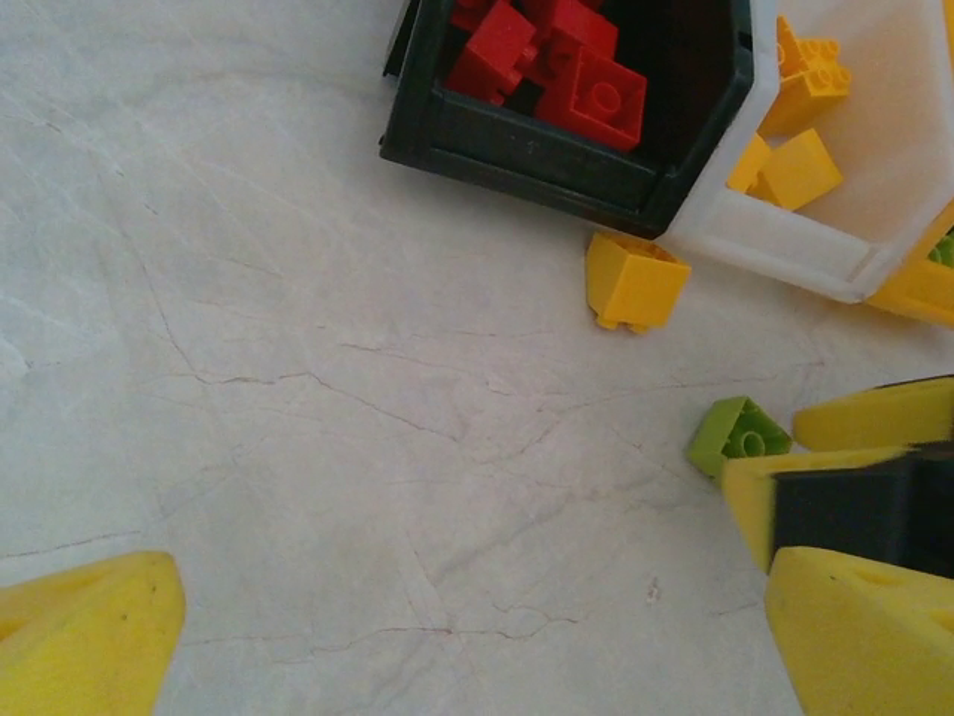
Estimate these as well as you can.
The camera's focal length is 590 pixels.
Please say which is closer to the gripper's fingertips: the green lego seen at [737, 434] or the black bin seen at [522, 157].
the black bin
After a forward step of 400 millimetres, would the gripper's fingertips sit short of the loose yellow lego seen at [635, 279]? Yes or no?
no
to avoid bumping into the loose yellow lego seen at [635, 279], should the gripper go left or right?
left
